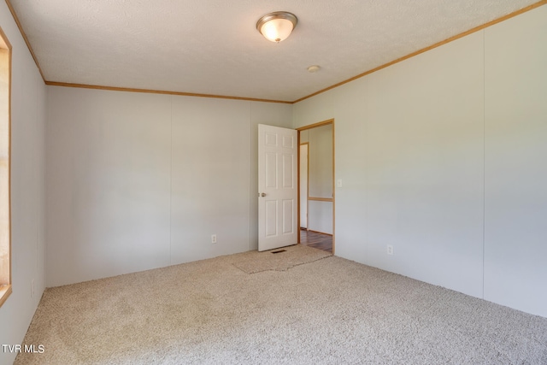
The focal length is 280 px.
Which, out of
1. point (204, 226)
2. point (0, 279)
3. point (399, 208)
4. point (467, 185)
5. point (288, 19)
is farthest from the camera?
point (204, 226)

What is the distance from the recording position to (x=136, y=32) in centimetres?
236

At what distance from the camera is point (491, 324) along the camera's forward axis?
83.7 inches

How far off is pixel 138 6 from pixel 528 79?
3.06 metres

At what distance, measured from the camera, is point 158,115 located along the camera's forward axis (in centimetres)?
383

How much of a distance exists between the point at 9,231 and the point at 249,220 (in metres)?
3.05

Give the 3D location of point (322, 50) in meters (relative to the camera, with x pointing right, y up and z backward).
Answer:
(0.49, 1.33, -2.82)

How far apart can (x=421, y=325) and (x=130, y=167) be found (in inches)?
142

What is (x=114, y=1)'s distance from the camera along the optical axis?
76.9 inches

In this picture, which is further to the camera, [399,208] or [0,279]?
[399,208]

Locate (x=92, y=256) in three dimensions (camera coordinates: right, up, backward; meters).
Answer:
(-2.23, -0.92, -3.46)

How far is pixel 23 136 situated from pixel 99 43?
3.41ft

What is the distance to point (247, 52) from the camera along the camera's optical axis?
281 centimetres

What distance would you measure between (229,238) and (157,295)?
159 cm

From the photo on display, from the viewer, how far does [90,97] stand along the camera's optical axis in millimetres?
3477

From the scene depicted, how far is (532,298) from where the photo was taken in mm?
2240

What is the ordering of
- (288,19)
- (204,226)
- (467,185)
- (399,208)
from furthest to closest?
(204,226) > (399,208) > (467,185) > (288,19)

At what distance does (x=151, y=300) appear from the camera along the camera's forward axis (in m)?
2.72

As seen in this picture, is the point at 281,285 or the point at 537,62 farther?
the point at 281,285

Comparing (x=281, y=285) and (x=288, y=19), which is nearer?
(x=288, y=19)

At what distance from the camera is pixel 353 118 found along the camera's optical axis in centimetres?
376

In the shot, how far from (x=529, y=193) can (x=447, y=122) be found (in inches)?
36.1

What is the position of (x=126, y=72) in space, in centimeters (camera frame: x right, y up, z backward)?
(-166, 125, -317)
